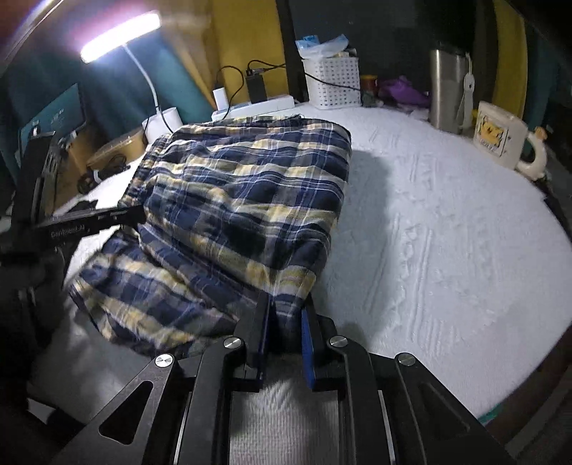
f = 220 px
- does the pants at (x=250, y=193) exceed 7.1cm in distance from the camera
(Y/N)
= Y
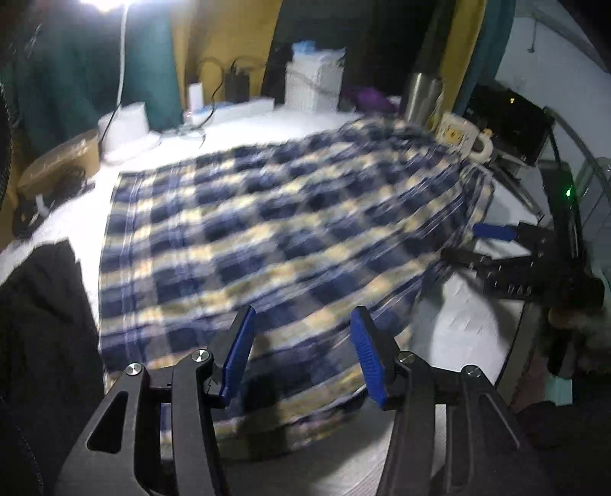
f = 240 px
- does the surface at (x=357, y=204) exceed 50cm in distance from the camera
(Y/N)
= N
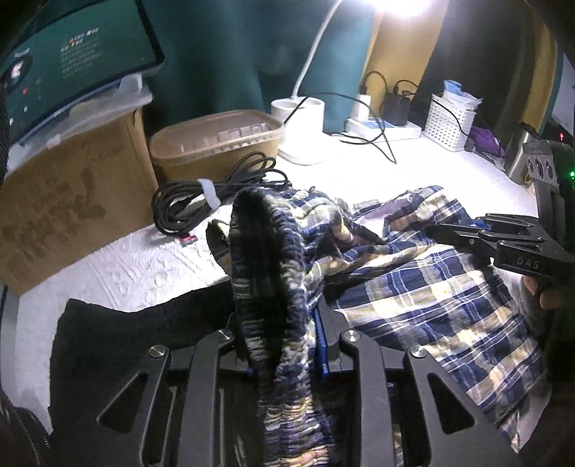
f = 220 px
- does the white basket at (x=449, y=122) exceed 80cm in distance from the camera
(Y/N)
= N
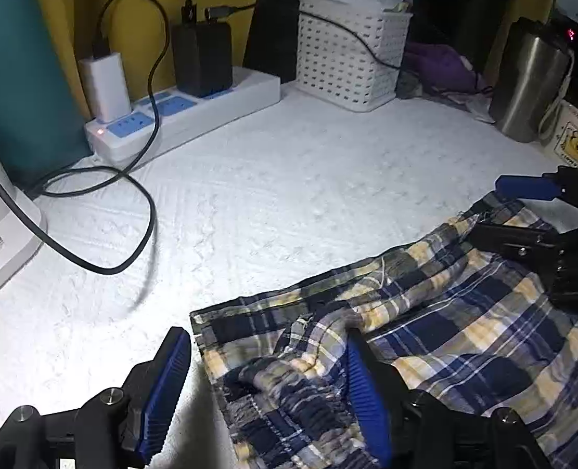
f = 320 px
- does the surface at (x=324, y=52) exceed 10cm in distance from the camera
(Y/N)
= Y
